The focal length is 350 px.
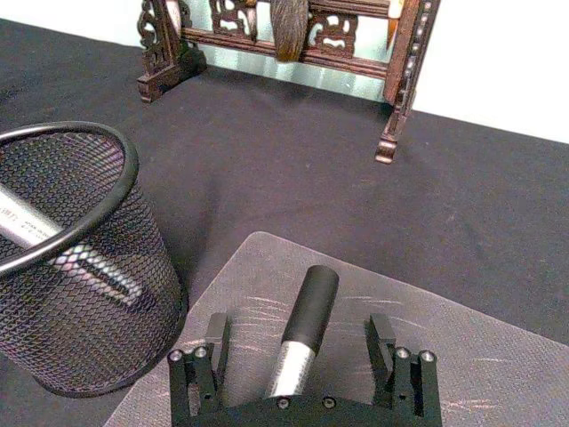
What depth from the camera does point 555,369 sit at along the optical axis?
0.17 meters

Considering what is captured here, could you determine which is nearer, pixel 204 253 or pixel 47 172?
pixel 47 172

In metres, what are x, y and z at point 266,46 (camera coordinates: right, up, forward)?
(-0.015, 0.153, 0.320)

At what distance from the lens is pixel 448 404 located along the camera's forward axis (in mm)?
161

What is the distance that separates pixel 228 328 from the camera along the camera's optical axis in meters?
0.18

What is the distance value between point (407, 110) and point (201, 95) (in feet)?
0.69

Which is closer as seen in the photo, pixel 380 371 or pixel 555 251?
pixel 380 371

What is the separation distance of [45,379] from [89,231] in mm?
92

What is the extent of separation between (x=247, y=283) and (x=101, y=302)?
0.09m

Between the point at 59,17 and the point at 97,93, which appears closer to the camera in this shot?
the point at 97,93

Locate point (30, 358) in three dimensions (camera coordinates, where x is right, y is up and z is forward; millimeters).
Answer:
(-99, -57, 136)

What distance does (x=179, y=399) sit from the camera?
4.82 inches

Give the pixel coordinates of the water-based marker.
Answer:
[311,294]

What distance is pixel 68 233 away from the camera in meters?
0.10

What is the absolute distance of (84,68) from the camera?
1.407 ft

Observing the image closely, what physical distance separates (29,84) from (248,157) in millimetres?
299

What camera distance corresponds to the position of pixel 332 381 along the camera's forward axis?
0.552 feet

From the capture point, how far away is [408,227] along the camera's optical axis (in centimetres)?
23.8
